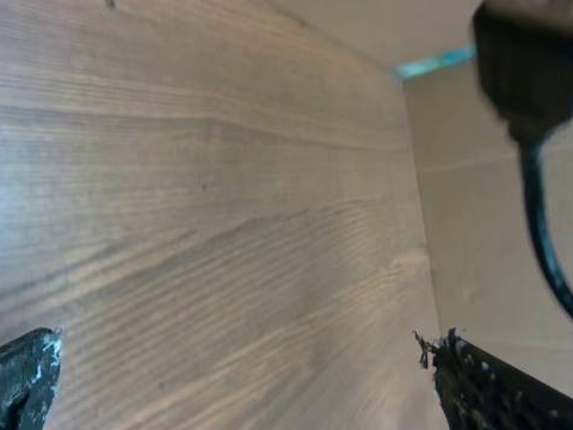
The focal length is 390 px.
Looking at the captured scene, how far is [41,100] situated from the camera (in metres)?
0.232

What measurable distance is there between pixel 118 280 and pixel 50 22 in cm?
17.9

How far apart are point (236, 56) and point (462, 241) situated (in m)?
0.669

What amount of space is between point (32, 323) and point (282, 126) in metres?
0.334

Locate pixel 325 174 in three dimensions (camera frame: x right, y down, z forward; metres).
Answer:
(0.052, -0.055, 0.541)

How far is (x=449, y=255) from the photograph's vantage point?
0.885 m

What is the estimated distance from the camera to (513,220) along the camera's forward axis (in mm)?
811

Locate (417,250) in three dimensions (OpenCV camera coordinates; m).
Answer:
(0.271, 0.074, 0.836)

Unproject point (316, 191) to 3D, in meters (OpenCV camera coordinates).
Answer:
(0.039, -0.031, 0.516)

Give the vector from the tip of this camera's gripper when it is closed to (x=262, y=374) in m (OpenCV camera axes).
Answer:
(-0.015, 0.124, 0.287)

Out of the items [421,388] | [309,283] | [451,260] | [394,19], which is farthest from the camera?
[451,260]

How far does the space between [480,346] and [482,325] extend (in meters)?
0.049

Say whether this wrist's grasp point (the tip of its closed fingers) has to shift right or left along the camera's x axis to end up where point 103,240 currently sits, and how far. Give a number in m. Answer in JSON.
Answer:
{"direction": "left", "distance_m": 0.117}

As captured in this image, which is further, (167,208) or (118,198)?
(167,208)

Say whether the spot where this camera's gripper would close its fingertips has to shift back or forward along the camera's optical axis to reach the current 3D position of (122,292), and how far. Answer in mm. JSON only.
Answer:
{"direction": "forward", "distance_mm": 171}

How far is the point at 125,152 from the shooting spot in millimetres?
281

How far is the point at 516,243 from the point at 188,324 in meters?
0.738

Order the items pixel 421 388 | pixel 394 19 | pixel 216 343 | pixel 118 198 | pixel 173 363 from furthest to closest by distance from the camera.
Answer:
pixel 421 388
pixel 394 19
pixel 216 343
pixel 173 363
pixel 118 198

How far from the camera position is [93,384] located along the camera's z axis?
24.1 cm

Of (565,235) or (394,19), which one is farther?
(565,235)

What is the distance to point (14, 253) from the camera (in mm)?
211

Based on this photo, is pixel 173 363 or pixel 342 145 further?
pixel 342 145

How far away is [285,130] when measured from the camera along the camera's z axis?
1.537 ft

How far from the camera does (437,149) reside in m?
0.878

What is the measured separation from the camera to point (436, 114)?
87.1 centimetres

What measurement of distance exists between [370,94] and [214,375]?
0.572 meters

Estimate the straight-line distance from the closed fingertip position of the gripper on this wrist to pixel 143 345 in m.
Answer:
0.213
